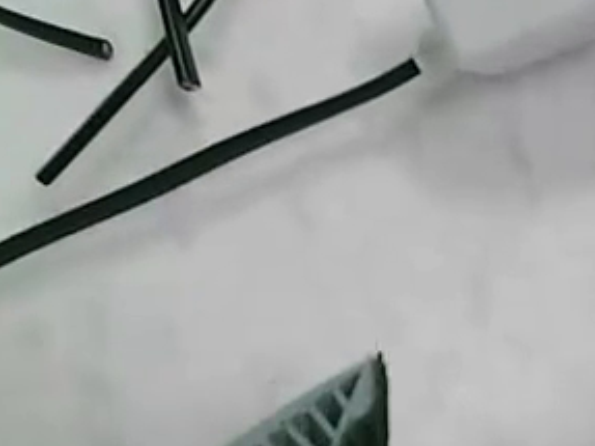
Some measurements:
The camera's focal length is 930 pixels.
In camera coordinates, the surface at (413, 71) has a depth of 17 centimeters.
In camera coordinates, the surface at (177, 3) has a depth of 18 centimeters.
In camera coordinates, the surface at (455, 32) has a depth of 15 centimeters.
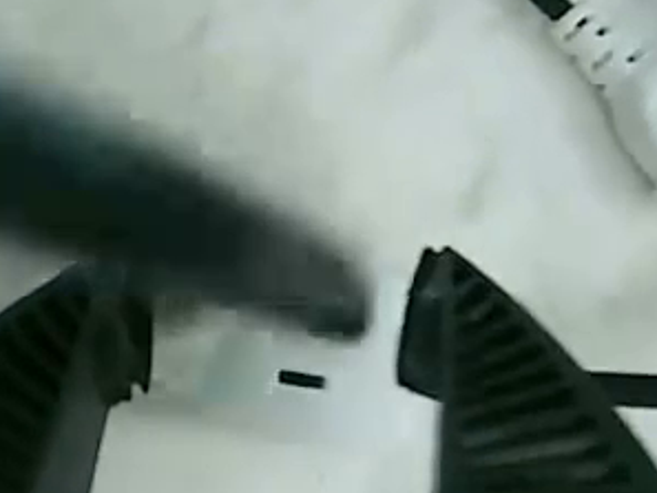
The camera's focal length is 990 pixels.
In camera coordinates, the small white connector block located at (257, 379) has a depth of 16 centimeters.
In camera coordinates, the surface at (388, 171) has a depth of 17 centimeters.
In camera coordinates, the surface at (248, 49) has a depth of 17 centimeters.
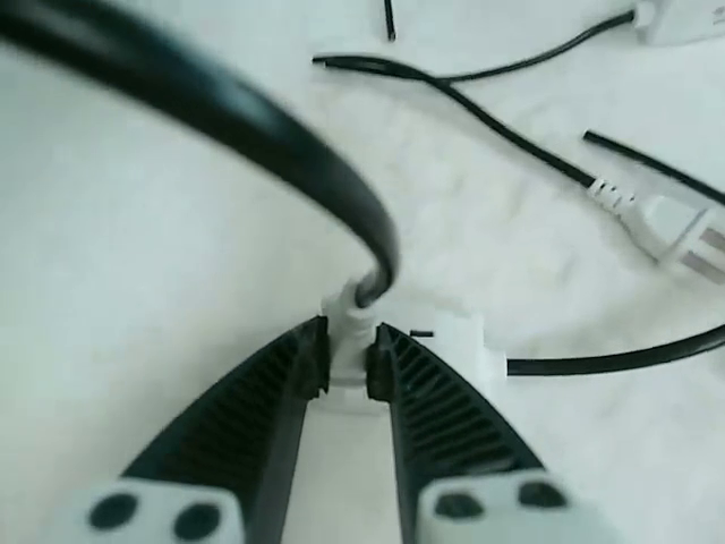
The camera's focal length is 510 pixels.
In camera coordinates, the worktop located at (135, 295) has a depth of 18 centimeters.
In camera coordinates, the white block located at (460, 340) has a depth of 15 centimeters.
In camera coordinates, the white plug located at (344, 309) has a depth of 12 centimeters.
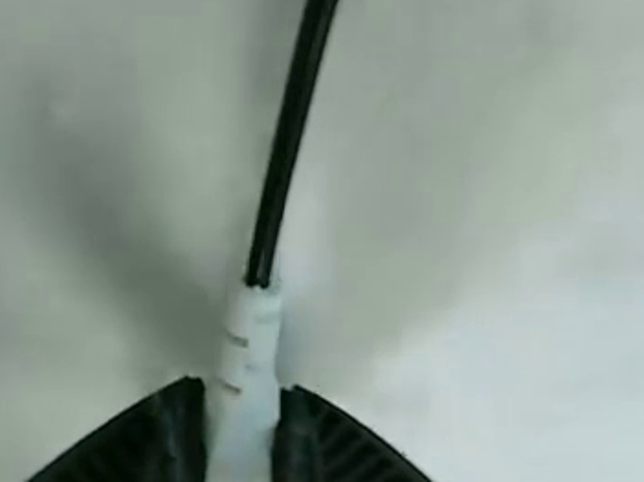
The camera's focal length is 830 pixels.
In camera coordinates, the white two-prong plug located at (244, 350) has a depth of 11 centimeters.
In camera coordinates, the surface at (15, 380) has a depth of 13 centimeters.
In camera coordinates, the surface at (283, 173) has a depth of 10 centimeters.
